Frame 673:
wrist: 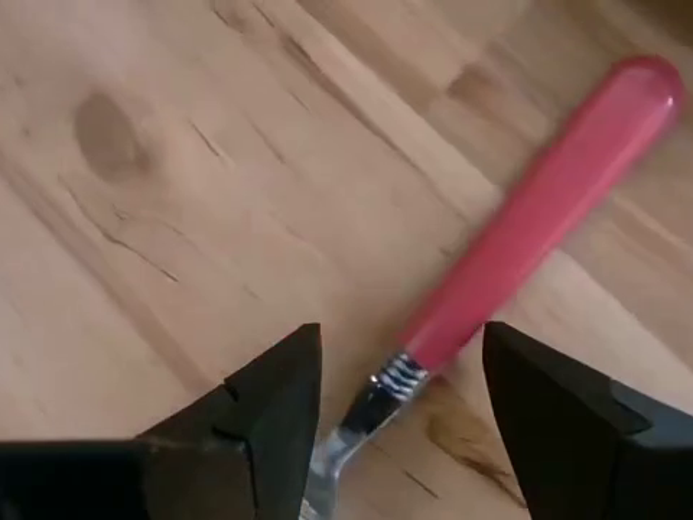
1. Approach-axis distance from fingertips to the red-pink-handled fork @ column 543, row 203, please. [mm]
15 mm.
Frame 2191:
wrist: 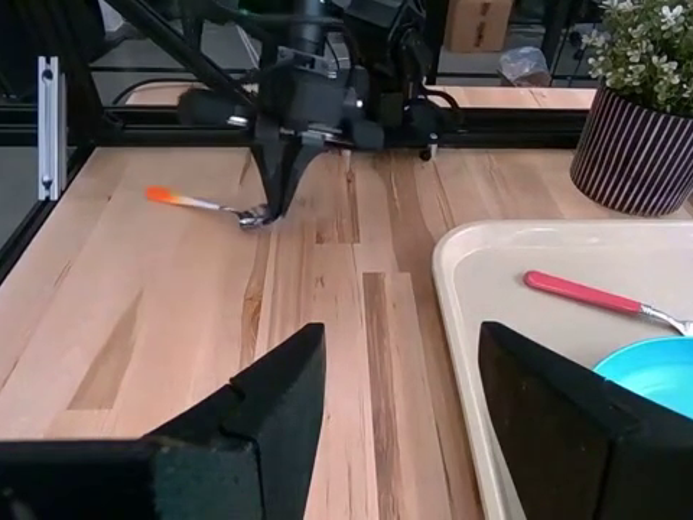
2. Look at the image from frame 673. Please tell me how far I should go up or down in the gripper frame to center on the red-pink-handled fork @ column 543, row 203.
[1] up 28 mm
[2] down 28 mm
[1]
